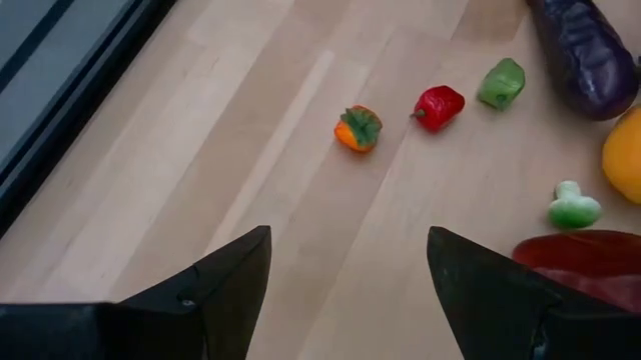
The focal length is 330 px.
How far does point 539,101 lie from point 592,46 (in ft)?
0.156

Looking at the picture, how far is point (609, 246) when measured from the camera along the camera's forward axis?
17.7cm

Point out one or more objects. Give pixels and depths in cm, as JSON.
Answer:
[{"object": "small orange pepper", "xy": [358, 129], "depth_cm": 23.1}, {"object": "small red pepper", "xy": [439, 106], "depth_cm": 23.5}]

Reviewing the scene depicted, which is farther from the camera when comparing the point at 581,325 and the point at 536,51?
the point at 536,51

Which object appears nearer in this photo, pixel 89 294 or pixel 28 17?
pixel 89 294

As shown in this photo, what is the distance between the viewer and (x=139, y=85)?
0.278m

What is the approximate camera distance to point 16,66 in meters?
0.277

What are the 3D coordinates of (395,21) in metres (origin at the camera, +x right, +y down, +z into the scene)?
(0.063, -0.143, 0.285)

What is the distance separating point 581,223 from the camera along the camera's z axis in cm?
21.5

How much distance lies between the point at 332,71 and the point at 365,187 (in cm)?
10.4

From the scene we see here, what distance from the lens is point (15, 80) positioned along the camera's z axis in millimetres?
272

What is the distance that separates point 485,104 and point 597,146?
8.9 cm

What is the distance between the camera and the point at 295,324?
225 millimetres

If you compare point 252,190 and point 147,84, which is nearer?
point 252,190

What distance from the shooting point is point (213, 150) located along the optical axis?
0.854 feet

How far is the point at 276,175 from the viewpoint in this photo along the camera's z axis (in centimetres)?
25.3

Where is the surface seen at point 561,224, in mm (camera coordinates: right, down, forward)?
(165, 28, 223)

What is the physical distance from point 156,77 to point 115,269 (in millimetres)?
162
